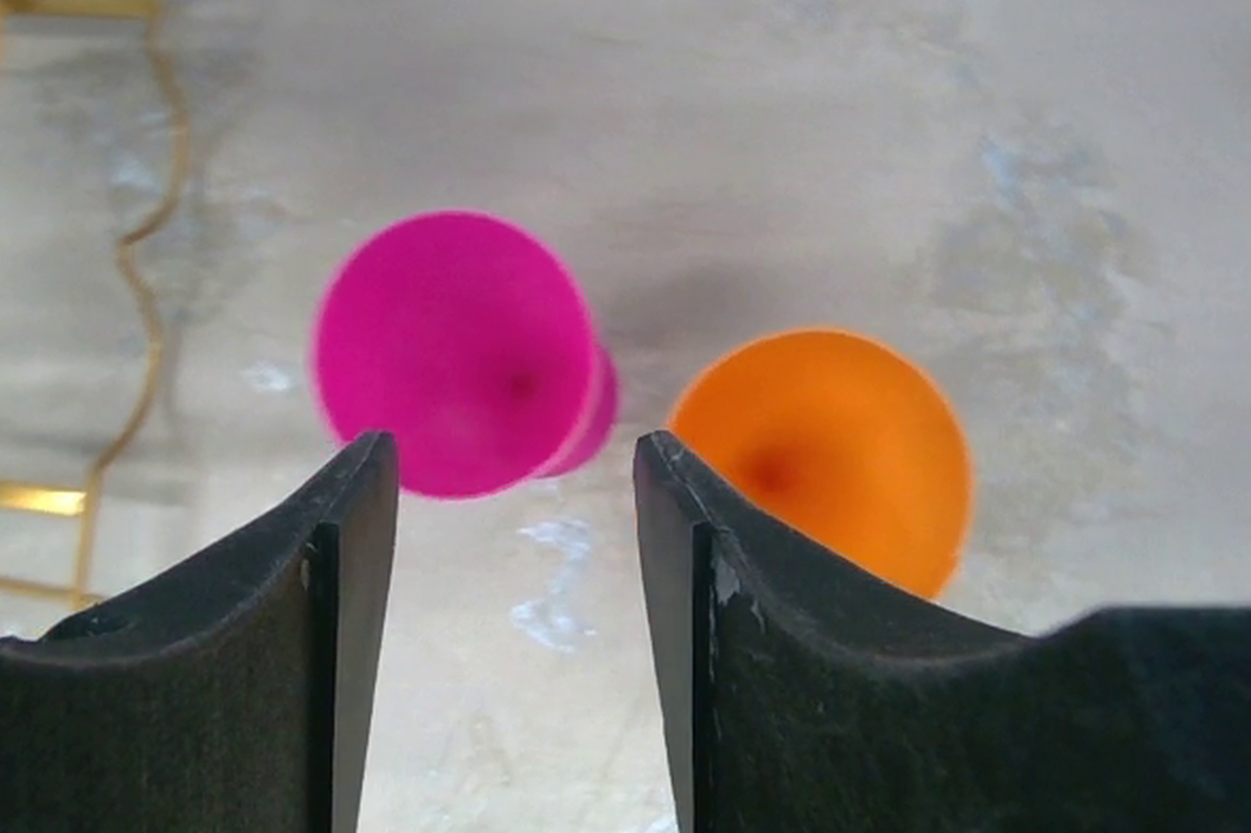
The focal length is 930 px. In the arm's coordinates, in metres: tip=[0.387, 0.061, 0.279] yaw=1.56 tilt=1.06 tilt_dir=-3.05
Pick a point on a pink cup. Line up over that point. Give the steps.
Pink cup: pixel (459, 358)
Going straight down, the gripper lands at: (621, 478)
Offset right in the image ≈ -0.036 m
Offset up in the image ≈ 0.032 m
Image right, in the arm's axes = (cos(yaw), sin(yaw)) = (cos(1.56), sin(1.56)) = (0.011, 1.000)
Image up, in the arm's axes = (-sin(yaw), cos(yaw)) = (-1.000, 0.011)
Move = offset right × image right + offset up × image up = -0.036 × (0.011, 1.000) + 0.032 × (-1.000, 0.011) = (-0.032, -0.036) m
Target = tip + move = (0.387, 0.061) + (-0.032, -0.036) = (0.355, 0.025) m
Distance to move = √((-0.032)² + (-0.036)²) = 0.048 m
Lined up before the move (within 0.02 m)? 0.048 ≥ 0.02, so no
